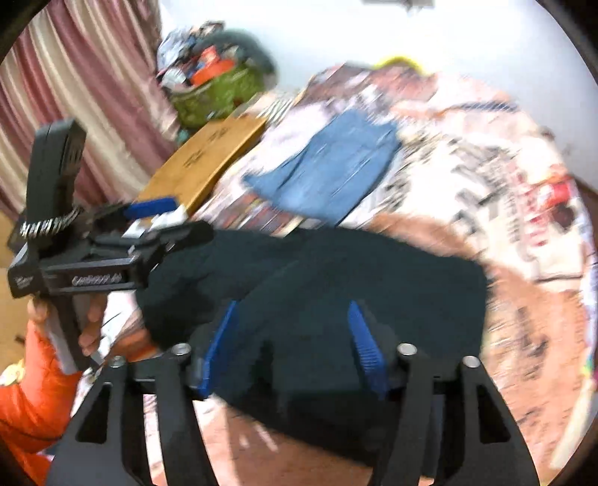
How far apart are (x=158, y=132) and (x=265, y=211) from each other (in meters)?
1.481

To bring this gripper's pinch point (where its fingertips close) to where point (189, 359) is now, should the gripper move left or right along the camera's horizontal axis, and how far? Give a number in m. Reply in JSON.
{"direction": "left", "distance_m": 0.037}

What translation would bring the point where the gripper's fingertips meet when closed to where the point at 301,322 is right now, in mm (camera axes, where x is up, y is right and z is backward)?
(-25, 7, -58)

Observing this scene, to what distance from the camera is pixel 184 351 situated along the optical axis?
7.0 centimetres

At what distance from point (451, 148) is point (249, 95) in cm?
146.9

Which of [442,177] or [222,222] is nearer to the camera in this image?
[442,177]

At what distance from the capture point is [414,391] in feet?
0.165

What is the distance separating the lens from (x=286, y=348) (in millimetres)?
171

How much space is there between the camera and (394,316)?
0.173 m

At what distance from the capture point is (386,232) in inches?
10.73

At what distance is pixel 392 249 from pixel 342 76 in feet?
1.977

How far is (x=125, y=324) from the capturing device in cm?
31.2

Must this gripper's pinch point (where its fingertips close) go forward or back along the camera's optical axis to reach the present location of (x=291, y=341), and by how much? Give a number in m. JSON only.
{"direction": "forward", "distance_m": 0.046}

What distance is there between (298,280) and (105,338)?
0.441 m

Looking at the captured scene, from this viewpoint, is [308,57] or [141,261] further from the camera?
[308,57]

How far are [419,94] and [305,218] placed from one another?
481 millimetres

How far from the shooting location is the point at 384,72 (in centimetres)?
50.2

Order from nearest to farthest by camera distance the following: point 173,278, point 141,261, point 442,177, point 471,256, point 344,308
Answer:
point 141,261 < point 344,308 < point 471,256 < point 442,177 < point 173,278

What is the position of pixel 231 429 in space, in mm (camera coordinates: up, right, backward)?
(-131, -44, -125)

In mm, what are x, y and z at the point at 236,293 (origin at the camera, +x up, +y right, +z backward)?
(-54, -67, -268)

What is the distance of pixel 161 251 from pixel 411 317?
19.1 centimetres

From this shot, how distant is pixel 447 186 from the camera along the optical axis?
25.9 centimetres

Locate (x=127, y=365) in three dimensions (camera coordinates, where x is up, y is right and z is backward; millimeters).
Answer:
(-42, -59, -59)

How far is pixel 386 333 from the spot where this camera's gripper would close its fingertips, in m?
0.061

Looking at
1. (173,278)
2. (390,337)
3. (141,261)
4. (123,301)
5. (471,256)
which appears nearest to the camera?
(390,337)

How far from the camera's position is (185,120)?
143.1 cm

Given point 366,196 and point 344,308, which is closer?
point 344,308
